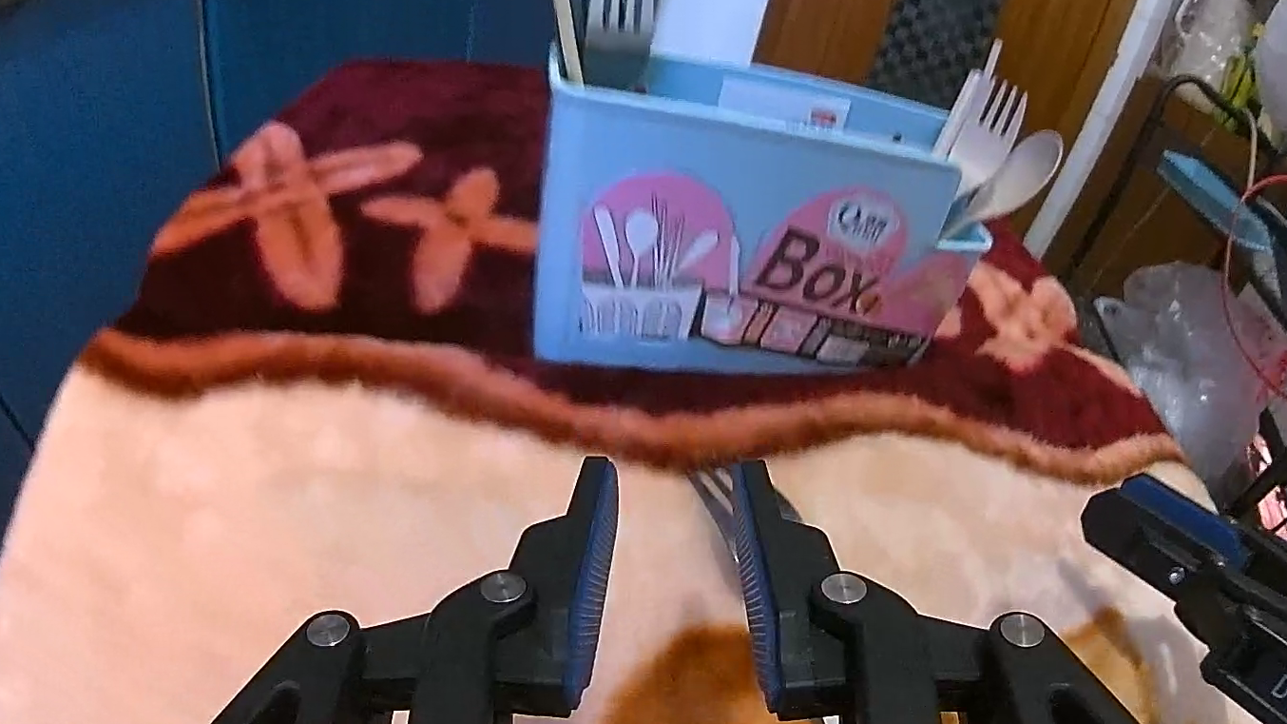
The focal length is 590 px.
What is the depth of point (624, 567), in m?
0.164
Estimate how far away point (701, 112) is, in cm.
16.5
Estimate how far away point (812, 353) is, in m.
0.241
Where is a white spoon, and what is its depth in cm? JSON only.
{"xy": [1033, 159], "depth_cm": 22.9}
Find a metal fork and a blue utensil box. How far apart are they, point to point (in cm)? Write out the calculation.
Metal fork: at (622, 9), depth ~ 18.3 cm
Blue utensil box: at (732, 219), depth ~ 19.0 cm
Difference in the image plane ~ 8.4 cm
Depth difference = 19.0 - 18.3 = 0.7 cm
Straight-line distance = sqrt(difference in the image plane**2 + depth difference**2) = sqrt(8.4**2 + 0.7**2) = 8.4 cm
